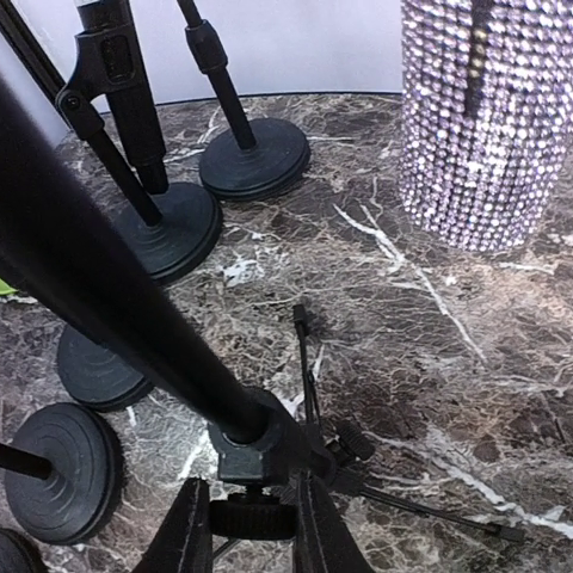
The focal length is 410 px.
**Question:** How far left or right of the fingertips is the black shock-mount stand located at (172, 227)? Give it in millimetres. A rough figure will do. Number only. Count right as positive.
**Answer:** -68

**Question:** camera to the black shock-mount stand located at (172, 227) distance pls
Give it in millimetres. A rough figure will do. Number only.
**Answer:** 341

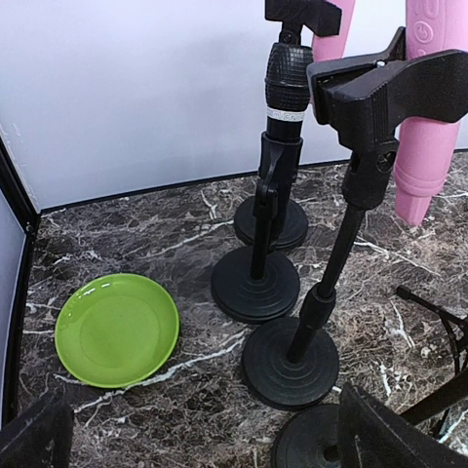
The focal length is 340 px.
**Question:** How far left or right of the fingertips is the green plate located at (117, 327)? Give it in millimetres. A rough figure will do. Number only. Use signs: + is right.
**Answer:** -98

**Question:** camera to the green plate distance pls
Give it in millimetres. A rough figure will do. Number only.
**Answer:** 383

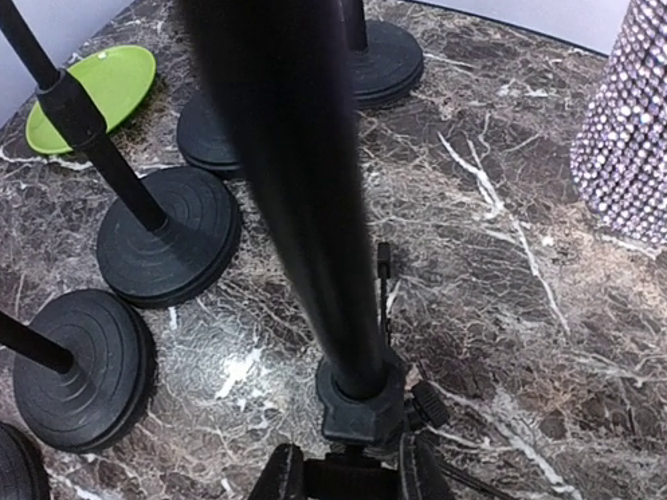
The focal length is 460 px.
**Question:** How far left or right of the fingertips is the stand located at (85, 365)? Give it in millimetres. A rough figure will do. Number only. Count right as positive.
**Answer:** -162

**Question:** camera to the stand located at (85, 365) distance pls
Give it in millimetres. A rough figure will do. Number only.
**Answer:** 242

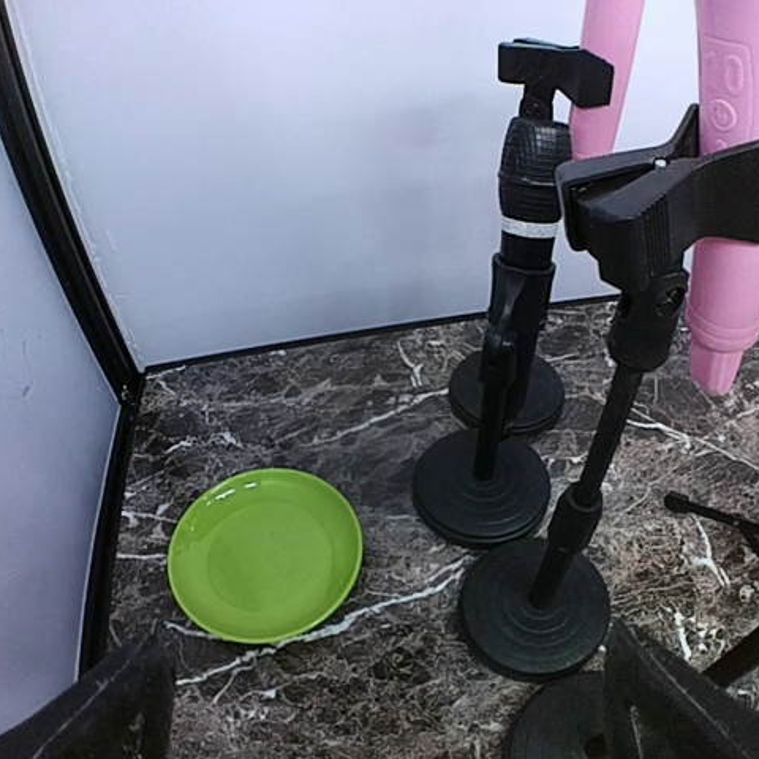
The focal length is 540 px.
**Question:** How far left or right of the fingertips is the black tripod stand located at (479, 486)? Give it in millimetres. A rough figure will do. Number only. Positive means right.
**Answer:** 78

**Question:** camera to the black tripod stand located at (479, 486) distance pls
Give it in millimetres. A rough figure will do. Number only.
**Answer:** 411

